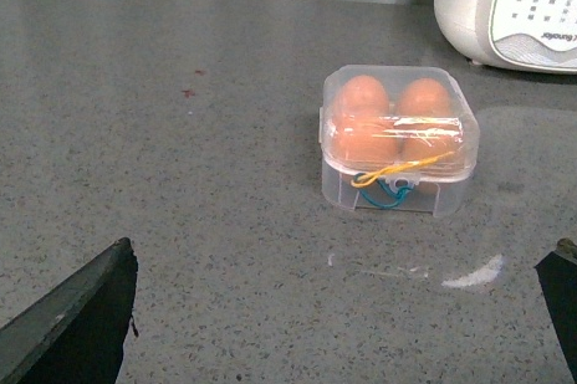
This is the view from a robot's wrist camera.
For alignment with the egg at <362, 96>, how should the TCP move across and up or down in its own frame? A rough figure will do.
4 centimetres right / 7 centimetres down.

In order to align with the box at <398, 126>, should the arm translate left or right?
Right.

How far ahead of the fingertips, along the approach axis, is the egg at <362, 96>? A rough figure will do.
24 centimetres.

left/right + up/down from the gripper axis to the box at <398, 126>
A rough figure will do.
6 centimetres right / 7 centimetres down.

